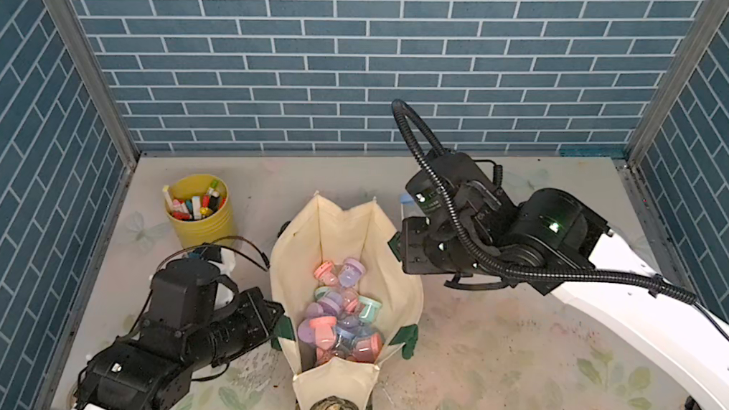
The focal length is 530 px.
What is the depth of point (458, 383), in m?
0.894
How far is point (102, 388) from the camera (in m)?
0.487
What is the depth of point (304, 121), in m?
1.202
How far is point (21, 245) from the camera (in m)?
0.869
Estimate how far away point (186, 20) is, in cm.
100.6
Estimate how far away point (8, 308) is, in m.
0.838
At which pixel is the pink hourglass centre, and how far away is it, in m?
(323, 270), 0.972 m
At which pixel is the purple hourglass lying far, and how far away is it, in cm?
(349, 270), 95.2 cm
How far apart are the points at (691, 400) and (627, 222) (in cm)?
74.7
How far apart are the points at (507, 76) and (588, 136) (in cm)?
28.6
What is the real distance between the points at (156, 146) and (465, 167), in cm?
97.5
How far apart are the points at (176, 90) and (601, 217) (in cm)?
94.0
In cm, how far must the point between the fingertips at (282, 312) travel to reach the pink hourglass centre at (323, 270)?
23.6
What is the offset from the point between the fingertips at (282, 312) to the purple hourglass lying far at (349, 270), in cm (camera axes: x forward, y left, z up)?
21.0, -8.8, 3.2
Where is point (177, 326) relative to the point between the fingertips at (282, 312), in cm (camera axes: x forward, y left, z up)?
-20.8, 7.4, 3.0
